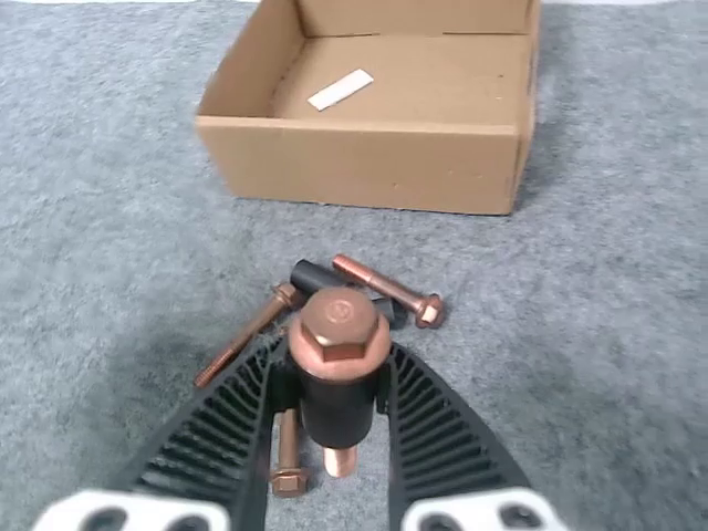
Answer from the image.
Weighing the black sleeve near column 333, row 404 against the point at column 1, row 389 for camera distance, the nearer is the black sleeve near column 333, row 404.
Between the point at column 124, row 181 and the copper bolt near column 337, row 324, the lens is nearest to the copper bolt near column 337, row 324.
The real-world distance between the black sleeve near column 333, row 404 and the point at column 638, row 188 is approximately 26.1 cm.
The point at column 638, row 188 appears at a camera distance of 29.9 cm.
